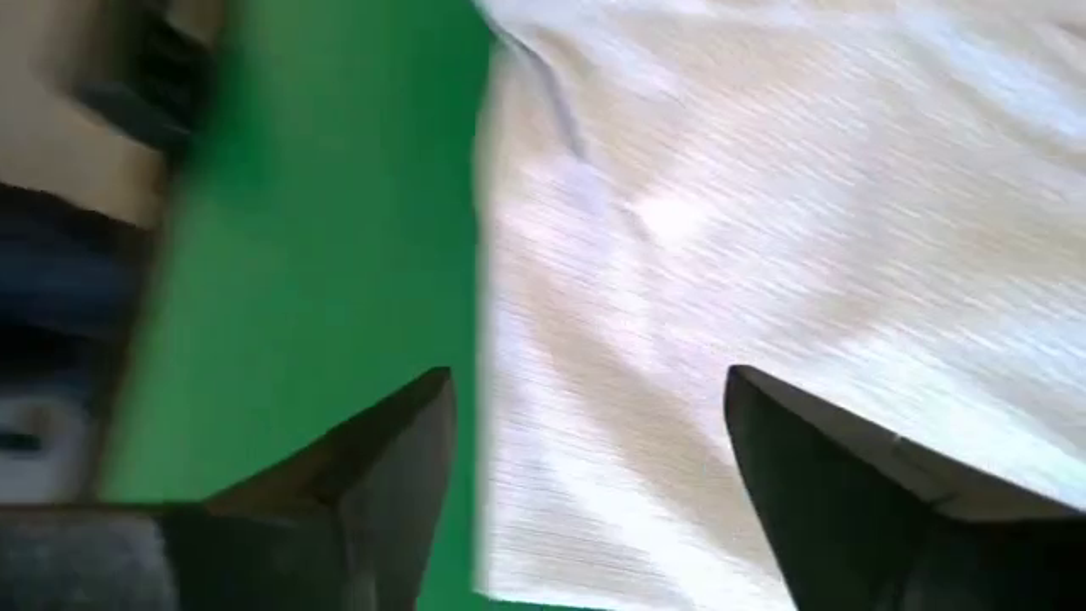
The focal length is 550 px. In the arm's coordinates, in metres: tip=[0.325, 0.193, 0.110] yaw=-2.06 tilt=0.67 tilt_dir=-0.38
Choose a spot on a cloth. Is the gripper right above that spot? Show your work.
Cloth: pixel (783, 202)
Spot straight below the gripper: (596, 440)
Offset right in the picture ≈ 0.080 m
Offset up in the picture ≈ 0.096 m
Picture right, in the arm's axes = (cos(yaw), sin(yaw)) = (cos(-2.06), sin(-2.06)) = (-0.470, -0.883)
Picture up, in the arm's axes = (-sin(yaw), cos(yaw)) = (0.883, -0.470)
Move = offset right × picture right + offset up × picture up = 0.080 × (-0.470, -0.883) + 0.096 × (0.883, -0.470) = (0.047, -0.116) m
Goal = tip + move = (0.325, 0.193) + (0.047, -0.116) = (0.372, 0.077) m
Length of the move = √(0.047² + (-0.116)²) = 0.125 m
Lined up (within 0.02 m)? 0.125 ≥ 0.02, so no
